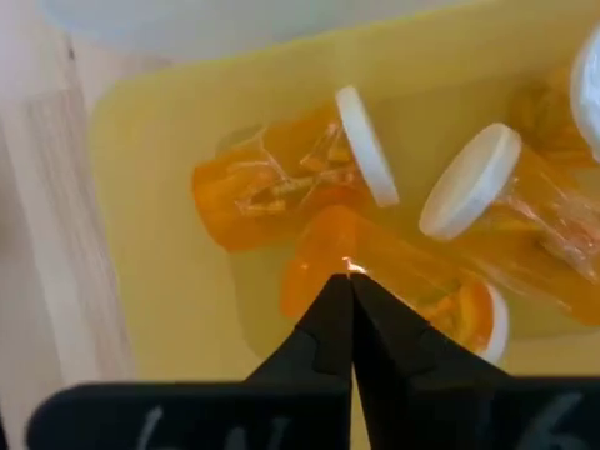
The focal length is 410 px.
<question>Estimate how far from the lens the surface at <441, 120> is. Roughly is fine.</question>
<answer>around 16 cm</answer>
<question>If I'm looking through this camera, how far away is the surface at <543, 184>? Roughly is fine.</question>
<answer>around 14 cm</answer>
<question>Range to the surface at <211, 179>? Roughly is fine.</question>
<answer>around 16 cm</answer>
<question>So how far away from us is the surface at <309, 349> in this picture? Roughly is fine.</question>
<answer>around 7 cm</answer>
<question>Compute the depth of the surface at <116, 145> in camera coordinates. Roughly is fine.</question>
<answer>around 19 cm</answer>
